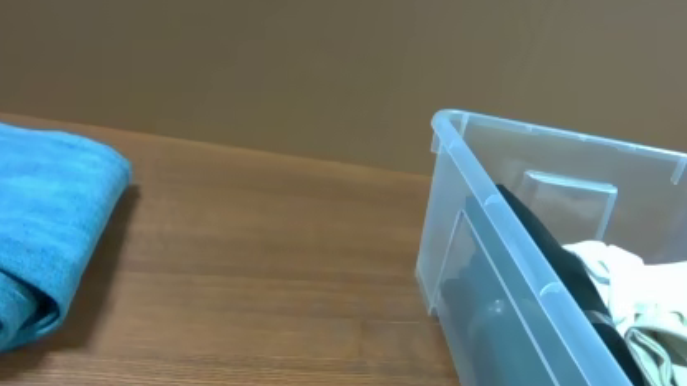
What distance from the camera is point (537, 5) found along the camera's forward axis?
549 mm

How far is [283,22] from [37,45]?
0.769 ft

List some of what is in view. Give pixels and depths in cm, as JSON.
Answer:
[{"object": "container wall", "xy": [525, 365], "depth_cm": 23.9}]

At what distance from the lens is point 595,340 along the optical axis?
190 mm

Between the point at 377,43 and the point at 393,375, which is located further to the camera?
the point at 377,43

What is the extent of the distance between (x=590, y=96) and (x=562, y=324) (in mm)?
470

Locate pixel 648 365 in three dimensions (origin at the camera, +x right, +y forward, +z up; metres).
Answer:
(0.171, 0.279, -0.097)

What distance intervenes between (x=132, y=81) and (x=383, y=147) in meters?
0.269

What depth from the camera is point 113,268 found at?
0.388m

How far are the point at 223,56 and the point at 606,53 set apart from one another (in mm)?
409

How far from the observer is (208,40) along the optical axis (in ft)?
1.813

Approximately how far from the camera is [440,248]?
1.289 feet

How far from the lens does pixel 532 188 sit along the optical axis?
446 mm

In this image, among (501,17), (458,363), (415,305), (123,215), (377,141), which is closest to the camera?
(458,363)

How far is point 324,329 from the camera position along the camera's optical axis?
36.7 centimetres

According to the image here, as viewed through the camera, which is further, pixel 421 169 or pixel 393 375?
pixel 421 169

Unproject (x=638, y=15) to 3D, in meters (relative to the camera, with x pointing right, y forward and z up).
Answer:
(0.315, 0.557, 0.190)

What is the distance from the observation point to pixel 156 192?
19.36 inches
